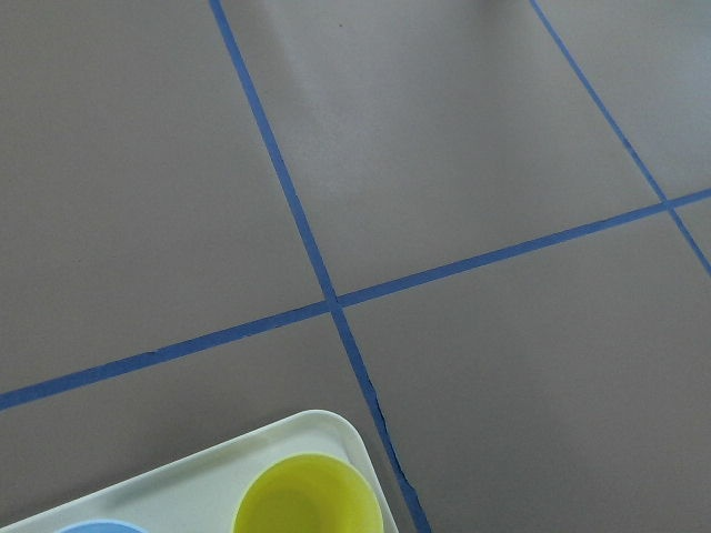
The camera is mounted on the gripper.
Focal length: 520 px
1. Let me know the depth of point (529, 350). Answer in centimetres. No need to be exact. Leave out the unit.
43
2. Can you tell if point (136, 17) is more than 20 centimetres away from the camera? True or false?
True.
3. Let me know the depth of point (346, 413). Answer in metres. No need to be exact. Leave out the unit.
0.37
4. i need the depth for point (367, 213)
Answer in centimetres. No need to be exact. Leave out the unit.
44
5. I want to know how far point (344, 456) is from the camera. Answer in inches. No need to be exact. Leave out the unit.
14
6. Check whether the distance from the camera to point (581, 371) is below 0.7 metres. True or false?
True.
